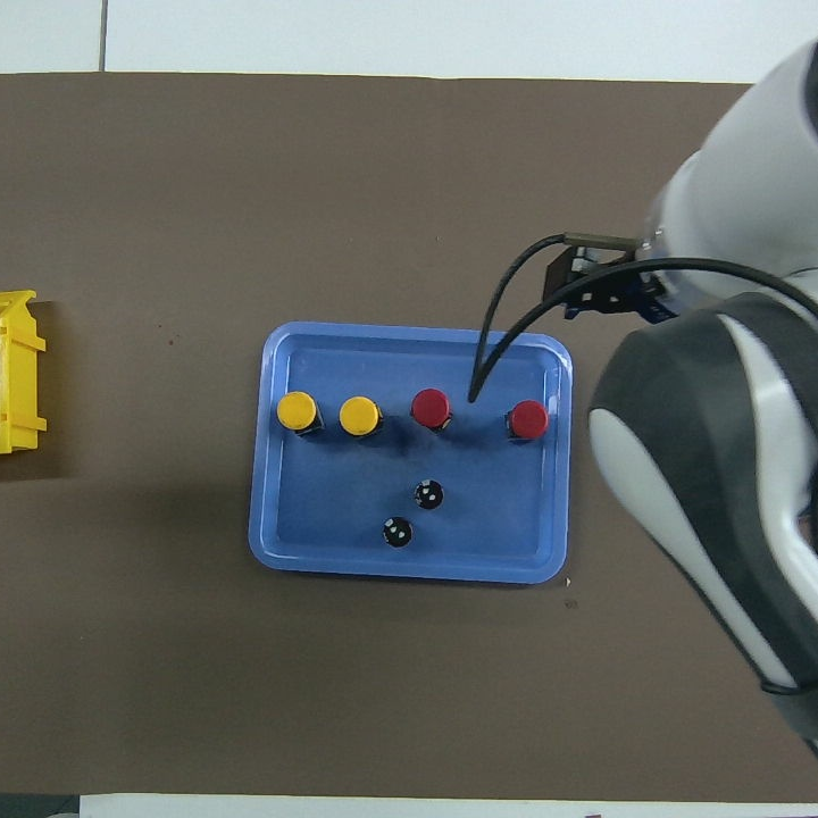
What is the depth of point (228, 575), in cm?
83.8
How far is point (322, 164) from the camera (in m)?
0.89
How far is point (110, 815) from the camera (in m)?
0.81
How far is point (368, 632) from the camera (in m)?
0.83
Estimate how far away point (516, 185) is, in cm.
88.8
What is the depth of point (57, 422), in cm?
84.9
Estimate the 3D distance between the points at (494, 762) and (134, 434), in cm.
52.0
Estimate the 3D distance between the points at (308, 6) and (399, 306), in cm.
37.5
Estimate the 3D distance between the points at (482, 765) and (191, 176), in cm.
72.0
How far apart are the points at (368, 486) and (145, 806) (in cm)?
40.3
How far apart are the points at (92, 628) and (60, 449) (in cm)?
19.5
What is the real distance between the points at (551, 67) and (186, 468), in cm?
61.8
